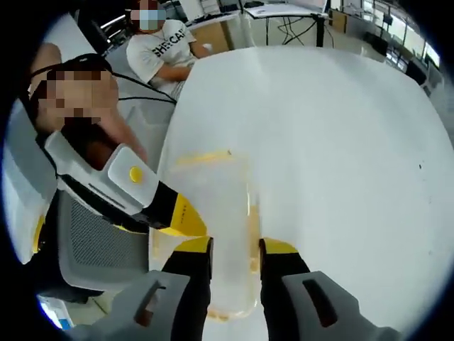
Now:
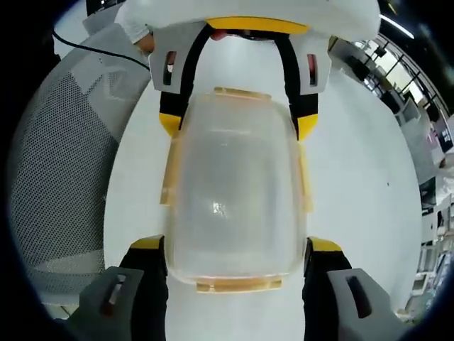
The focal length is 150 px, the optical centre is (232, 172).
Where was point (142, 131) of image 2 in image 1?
[175, 150]
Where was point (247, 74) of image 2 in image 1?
[260, 83]
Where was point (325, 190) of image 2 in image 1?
[344, 185]
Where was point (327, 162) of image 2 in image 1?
[345, 155]
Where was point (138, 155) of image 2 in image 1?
[174, 170]
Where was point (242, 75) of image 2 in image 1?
[255, 85]
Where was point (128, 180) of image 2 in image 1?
hidden
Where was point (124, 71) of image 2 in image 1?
[152, 102]
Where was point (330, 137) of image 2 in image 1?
[349, 128]
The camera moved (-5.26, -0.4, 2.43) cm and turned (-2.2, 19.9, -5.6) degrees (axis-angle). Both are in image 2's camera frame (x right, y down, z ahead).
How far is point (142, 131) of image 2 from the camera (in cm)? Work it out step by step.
Match in image 1: (175, 150)
Lens distortion: too large to triangulate
Depth ≈ 19.6 cm
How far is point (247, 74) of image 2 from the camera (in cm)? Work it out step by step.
Match in image 1: (260, 83)
Lens distortion: too large to triangulate
Depth ≈ 27.2 cm
